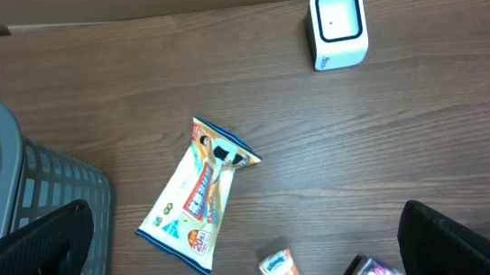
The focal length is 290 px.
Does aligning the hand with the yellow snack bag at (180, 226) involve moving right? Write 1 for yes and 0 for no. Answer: 0
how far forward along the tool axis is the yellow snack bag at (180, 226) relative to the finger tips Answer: 26.5 centimetres
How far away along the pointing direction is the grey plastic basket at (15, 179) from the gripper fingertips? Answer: 12.6 centimetres
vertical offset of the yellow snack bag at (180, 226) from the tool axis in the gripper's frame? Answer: 29.2 centimetres down
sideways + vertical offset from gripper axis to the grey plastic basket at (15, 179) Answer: 19.2 centimetres left, 8.8 centimetres down
